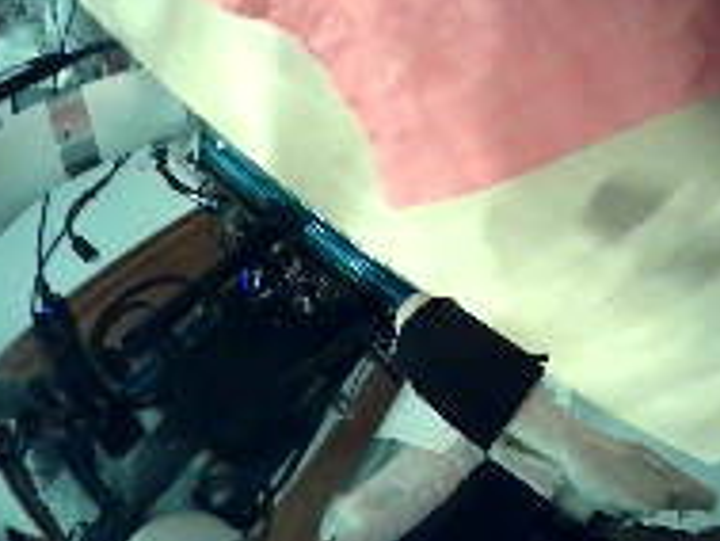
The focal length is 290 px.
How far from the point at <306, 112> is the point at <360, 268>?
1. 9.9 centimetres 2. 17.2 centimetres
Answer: 2. 17.2 centimetres
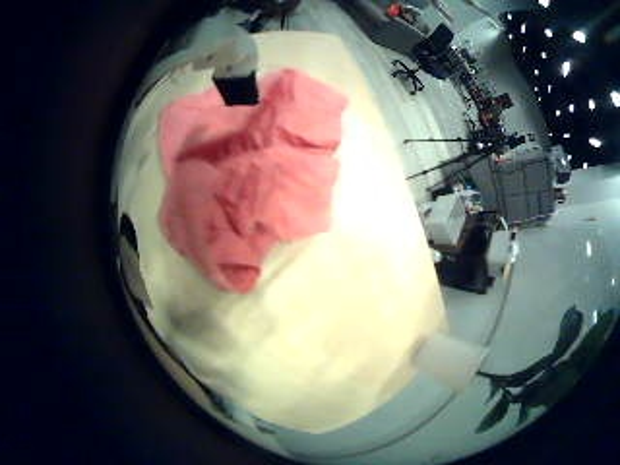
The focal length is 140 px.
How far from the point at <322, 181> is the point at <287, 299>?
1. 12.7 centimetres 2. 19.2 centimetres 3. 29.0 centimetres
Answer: 2. 19.2 centimetres
